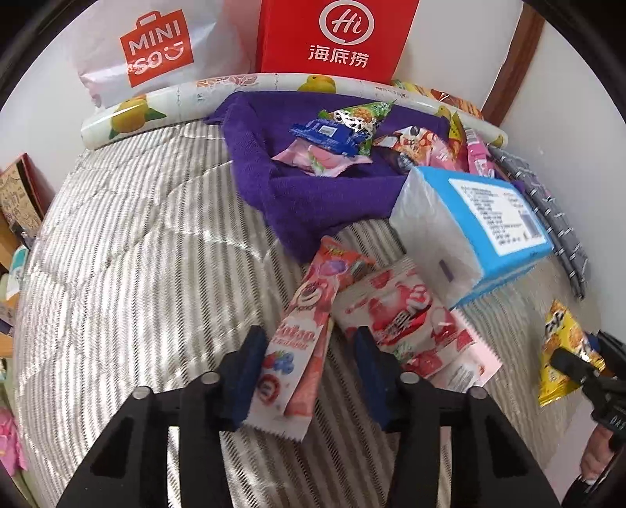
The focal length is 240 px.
<question>please estimate depth for the purple towel near (x=266, y=176)
Give it in millimetres. No need to be exact. Just the number.</question>
<answer>130</answer>
<question>What's nearer the camera in this picture, the surface at (x=421, y=84) or the pink wrapper near (x=297, y=351)?</question>
<answer>pink wrapper near (x=297, y=351)</answer>
<question>How far back from the surface at (x=253, y=428) is the surface at (x=377, y=148) along the optical axis in millimetres? No need to be exact. Just the number.</question>
<answer>124</answer>
<question>what's the real distance the pink wrapper near (x=297, y=351) to the surface at (x=328, y=136)
Give it in millimetres. No need to be exact. Just the number.</question>
<answer>157</answer>
